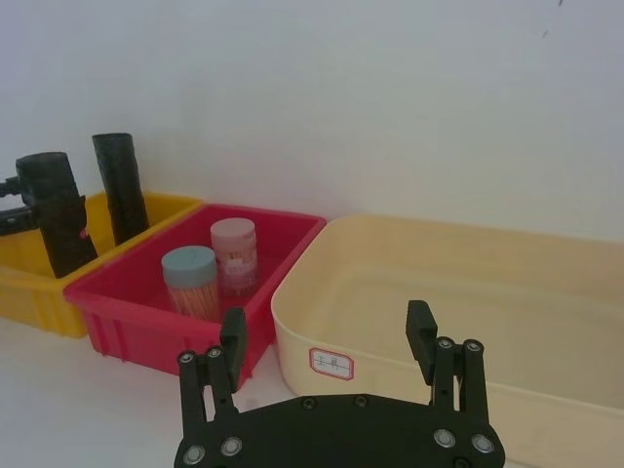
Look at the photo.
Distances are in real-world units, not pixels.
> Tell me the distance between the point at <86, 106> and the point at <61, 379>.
39.8 centimetres
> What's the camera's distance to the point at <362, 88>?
41.8 centimetres
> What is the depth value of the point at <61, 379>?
33.2 centimetres
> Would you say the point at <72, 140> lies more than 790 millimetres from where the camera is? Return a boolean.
false
